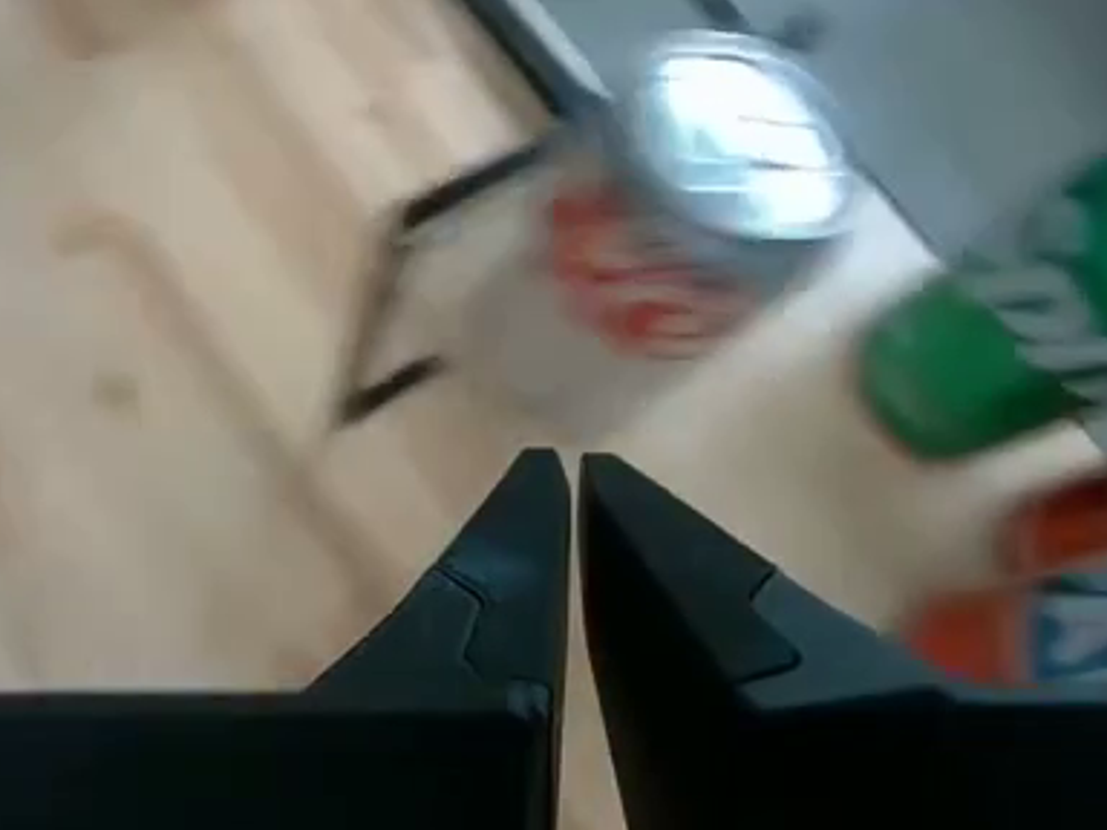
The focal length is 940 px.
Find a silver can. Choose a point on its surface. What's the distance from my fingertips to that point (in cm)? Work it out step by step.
Where the fingertips would meet: at (594, 499), depth ≈ 10.9 cm
Silver can: at (696, 194), depth ≈ 19.5 cm
Ahead = object depth − fingertip depth = 19.5 − 10.9 = 8.6 cm
Right of the fingertips ≈ 2.9 cm
Down from the fingertips ≈ -4.9 cm
Distance = √(ahead² + right² + down²) = √(8.6² + 2.9² + (-4.9)²) = 10.3 cm
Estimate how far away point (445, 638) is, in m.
0.064
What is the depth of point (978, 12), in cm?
205.8
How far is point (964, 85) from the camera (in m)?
1.945
